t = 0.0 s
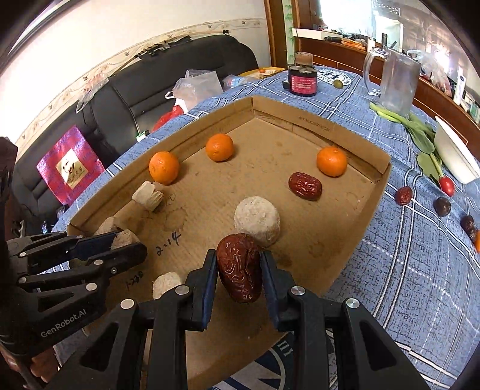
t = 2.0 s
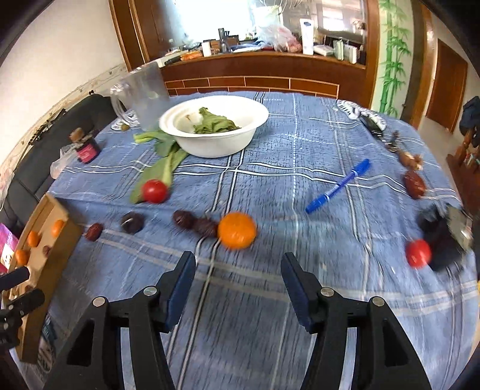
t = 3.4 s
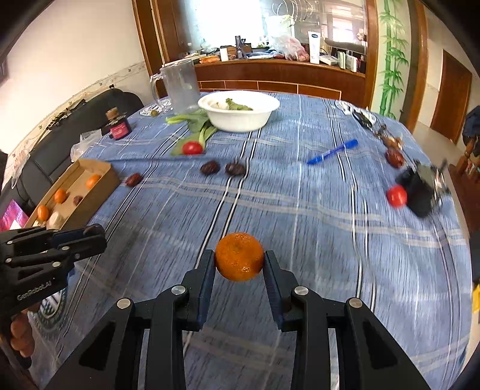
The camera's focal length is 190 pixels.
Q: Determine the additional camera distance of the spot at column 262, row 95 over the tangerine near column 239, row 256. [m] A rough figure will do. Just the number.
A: 0.22
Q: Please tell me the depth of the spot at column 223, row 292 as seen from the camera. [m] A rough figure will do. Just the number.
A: 0.15
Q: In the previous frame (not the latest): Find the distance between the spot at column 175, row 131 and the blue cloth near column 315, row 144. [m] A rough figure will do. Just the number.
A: 0.20
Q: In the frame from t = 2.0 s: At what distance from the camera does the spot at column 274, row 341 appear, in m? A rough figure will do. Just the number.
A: 0.11
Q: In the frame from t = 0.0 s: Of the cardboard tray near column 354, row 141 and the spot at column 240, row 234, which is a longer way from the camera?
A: cardboard tray near column 354, row 141
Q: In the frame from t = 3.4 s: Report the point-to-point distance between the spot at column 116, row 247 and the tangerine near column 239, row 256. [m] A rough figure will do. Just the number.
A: 0.17
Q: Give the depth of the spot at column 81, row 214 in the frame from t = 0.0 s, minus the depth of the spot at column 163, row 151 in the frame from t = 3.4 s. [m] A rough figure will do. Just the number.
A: -0.15
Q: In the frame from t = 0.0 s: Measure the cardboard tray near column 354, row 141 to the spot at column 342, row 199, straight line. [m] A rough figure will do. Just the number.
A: 0.06
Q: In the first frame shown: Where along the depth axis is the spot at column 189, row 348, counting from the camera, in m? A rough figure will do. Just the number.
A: 0.10
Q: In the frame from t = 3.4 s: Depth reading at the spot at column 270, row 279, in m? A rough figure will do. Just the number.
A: 0.09
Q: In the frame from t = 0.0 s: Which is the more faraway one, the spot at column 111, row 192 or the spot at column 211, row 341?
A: spot at column 111, row 192
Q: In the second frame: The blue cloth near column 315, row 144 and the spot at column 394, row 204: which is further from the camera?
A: blue cloth near column 315, row 144
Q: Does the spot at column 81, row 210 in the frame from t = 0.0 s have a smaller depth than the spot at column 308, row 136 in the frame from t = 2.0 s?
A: Yep.
